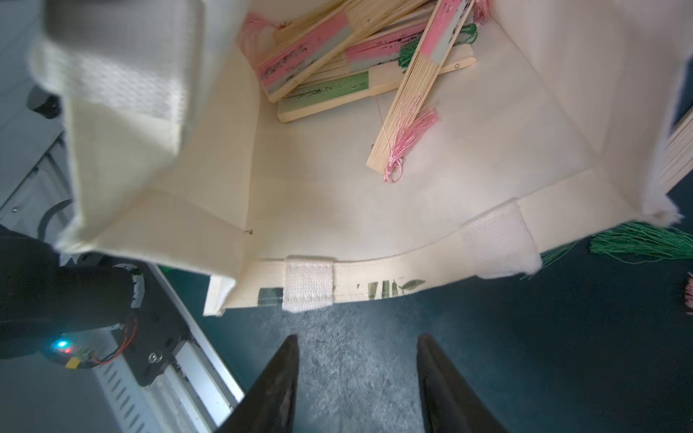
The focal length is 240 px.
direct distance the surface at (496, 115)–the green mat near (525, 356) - 18.4 cm
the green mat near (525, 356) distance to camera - 19.7 cm
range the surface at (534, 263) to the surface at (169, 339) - 35.5 cm
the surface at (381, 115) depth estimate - 23.4 cm
